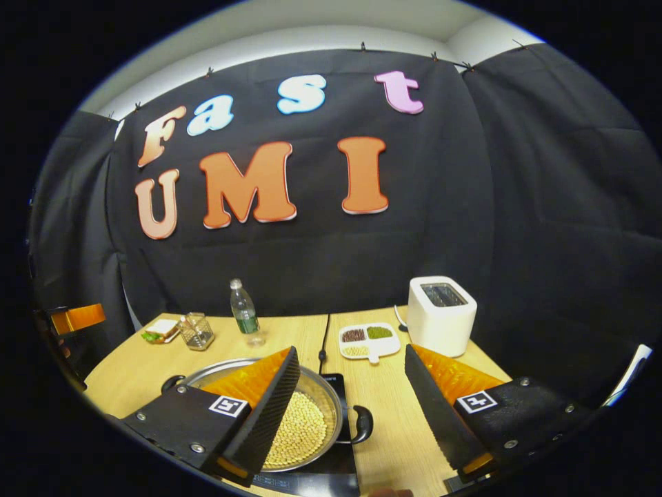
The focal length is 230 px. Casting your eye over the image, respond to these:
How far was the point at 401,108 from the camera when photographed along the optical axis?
66.5cm

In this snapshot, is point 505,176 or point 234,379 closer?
point 234,379

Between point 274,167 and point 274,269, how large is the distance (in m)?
0.420

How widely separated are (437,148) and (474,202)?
29.2 centimetres

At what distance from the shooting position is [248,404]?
6.7 cm

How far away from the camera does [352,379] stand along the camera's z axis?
407 millimetres

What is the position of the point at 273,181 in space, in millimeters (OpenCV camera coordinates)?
(-205, -264, 723)

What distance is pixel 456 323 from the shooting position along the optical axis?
368 millimetres

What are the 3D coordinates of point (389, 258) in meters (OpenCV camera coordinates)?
(0.218, 0.042, 0.792)

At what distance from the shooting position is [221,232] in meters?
0.764

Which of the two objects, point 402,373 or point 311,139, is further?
point 311,139

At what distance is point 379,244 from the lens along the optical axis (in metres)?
0.780

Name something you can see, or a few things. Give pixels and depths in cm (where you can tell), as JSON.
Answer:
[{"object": "green label", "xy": [247, 324], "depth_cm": 53.6}, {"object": "light wooden table", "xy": [429, 442]}, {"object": "flat black induction cooktop", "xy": [338, 464]}, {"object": "small white plate", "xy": [160, 330]}, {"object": "white boxy toaster", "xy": [440, 314], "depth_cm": 37.7}, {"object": "wire mesh utensil holder", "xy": [197, 331]}]

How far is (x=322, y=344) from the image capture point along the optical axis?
22.28 inches

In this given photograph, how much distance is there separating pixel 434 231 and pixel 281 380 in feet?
2.649

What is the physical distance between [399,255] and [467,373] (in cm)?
73.3

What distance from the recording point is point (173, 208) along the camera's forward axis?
735 millimetres
